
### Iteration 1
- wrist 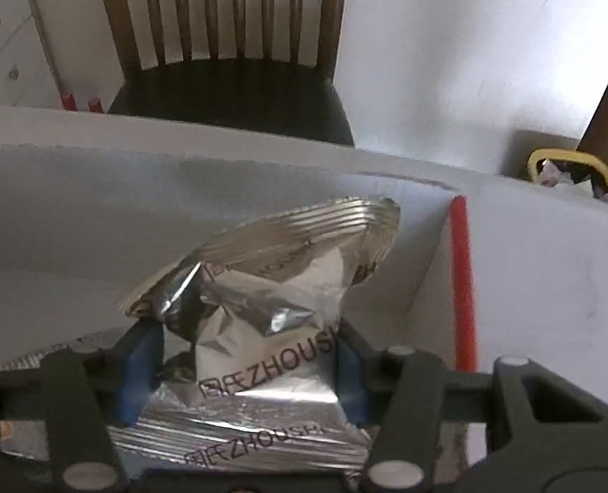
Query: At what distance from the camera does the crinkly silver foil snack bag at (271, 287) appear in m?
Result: around 0.136m
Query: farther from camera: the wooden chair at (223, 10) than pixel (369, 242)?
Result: yes
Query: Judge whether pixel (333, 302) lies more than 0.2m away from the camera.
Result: no

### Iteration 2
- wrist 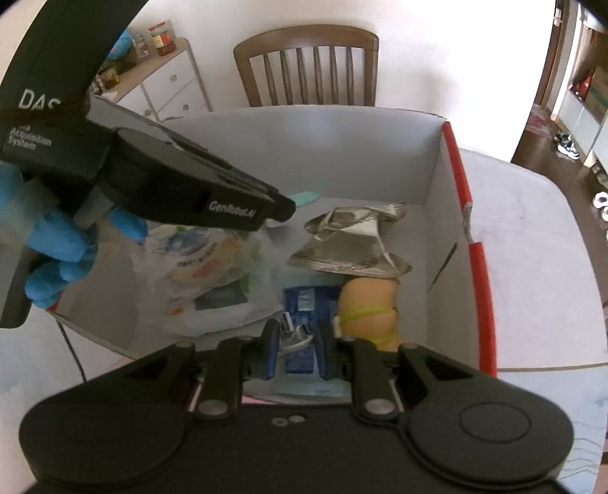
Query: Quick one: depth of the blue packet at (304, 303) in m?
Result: around 0.223m
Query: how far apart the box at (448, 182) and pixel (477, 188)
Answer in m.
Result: around 0.151m
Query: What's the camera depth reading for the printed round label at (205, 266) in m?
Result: around 0.185m
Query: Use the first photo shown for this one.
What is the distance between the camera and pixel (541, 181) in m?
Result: around 1.048m
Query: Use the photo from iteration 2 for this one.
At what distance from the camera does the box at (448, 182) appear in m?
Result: around 0.180m
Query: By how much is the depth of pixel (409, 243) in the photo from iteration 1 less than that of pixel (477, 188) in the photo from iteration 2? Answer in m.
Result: 0.037m
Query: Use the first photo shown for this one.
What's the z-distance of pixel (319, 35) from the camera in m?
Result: around 0.930m
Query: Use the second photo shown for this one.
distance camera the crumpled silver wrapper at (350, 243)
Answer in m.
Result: around 0.210m
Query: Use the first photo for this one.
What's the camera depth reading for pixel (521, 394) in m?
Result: around 0.082m
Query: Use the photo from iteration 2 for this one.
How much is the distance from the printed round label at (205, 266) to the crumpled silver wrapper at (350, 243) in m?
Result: around 0.106m
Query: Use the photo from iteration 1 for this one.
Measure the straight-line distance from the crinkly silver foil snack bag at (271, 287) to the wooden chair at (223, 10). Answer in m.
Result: around 0.903m
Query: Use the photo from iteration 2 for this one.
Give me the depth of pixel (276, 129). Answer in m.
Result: around 0.233m
